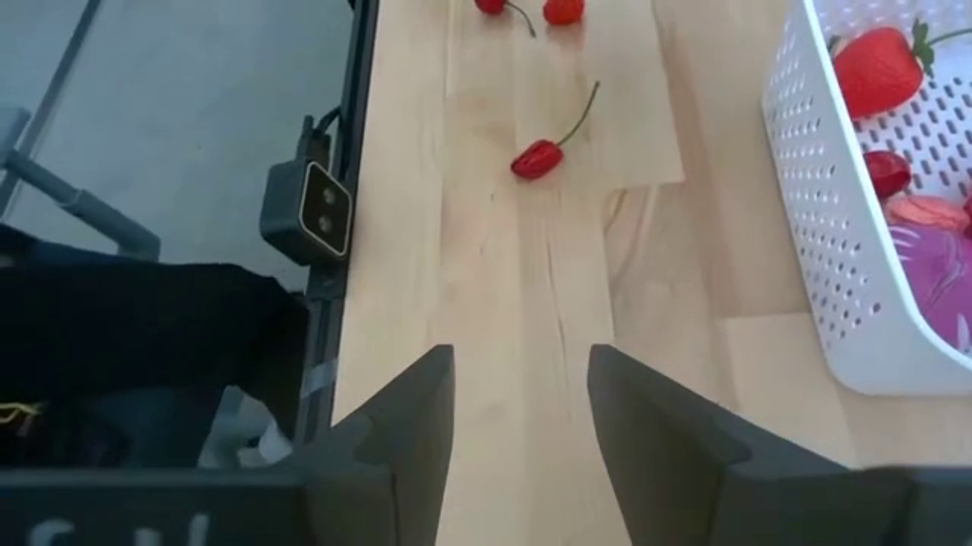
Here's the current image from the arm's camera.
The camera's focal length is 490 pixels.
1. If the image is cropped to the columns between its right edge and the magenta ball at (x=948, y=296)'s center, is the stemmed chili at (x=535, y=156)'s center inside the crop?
No
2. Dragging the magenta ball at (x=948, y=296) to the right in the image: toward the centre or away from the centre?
Away from the centre
